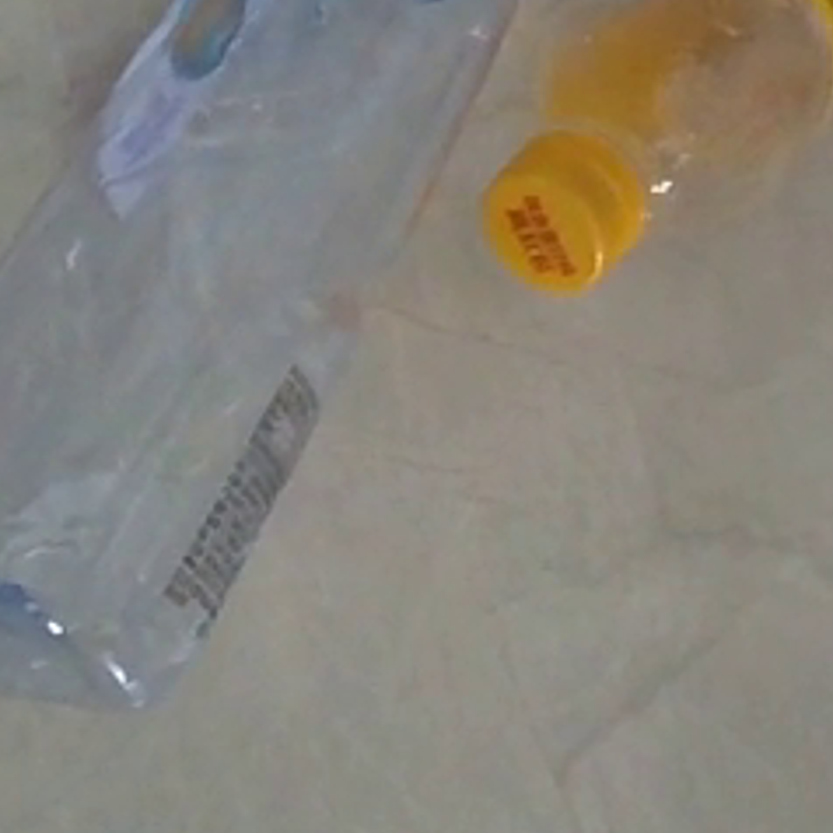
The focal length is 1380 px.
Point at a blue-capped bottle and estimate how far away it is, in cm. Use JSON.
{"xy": [71, 484], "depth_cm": 18.9}
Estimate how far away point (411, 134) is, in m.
0.243
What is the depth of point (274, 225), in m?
0.214
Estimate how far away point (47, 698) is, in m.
0.212
